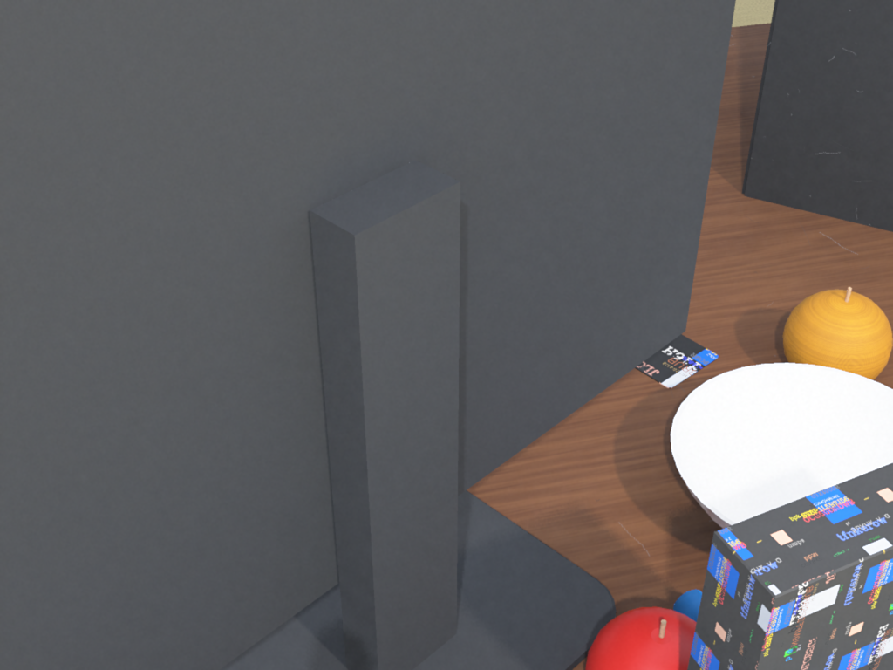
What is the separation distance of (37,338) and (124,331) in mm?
32

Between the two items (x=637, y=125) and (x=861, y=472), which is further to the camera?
(x=861, y=472)

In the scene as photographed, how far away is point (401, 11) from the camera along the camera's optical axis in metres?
0.431

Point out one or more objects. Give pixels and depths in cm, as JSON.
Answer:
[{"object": "bowl", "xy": [779, 436], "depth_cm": 74.2}]

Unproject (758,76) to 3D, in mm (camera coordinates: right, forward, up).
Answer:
(317, 1196, 263)

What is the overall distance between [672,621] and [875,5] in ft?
1.741

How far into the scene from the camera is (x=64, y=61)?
341 millimetres

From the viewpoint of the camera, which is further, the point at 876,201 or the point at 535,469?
the point at 876,201

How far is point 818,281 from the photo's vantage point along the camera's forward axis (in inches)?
35.41

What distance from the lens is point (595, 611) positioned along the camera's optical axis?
63.0 centimetres

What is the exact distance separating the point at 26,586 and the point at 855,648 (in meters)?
0.322

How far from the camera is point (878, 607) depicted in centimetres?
46.5

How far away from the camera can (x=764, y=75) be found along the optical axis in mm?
941

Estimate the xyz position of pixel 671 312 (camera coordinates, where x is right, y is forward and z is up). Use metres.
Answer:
(0.134, 0.701, 0.013)

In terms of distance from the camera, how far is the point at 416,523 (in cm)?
54.1

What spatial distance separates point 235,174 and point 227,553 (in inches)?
6.74

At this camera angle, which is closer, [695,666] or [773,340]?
[695,666]

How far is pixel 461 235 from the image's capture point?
517 millimetres
